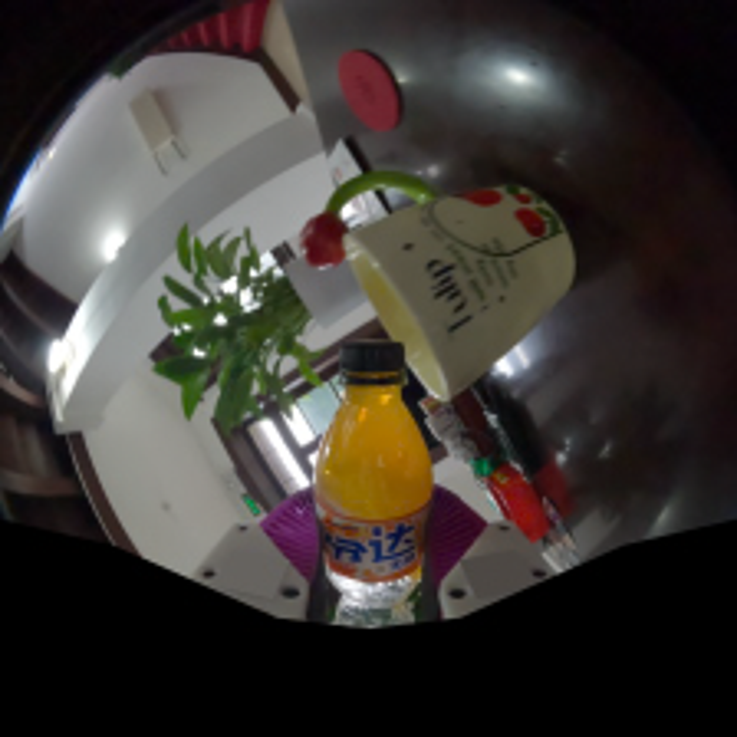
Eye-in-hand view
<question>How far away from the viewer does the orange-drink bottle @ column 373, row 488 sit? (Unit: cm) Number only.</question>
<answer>10.1</answer>
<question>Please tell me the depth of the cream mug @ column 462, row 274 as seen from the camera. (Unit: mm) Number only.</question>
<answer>105</answer>
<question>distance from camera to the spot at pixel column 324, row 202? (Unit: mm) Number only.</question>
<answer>1193</answer>
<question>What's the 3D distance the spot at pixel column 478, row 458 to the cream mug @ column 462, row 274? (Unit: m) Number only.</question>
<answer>0.461</answer>
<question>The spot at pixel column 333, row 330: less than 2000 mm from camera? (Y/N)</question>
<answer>N.</answer>
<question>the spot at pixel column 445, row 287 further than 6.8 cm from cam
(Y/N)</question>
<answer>Y.</answer>
